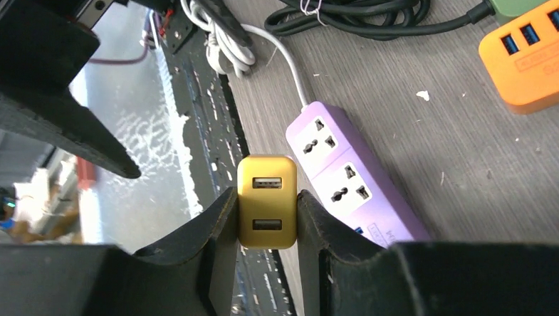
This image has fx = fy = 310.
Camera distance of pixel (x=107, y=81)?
Approximately 68.1 cm.
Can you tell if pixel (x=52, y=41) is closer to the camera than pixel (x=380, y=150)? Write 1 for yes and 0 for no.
1
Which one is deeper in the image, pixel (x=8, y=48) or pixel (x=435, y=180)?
Pixel (x=435, y=180).
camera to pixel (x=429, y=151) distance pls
Approximately 23.3 cm.
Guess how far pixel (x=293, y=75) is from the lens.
Approximately 31.0 cm.
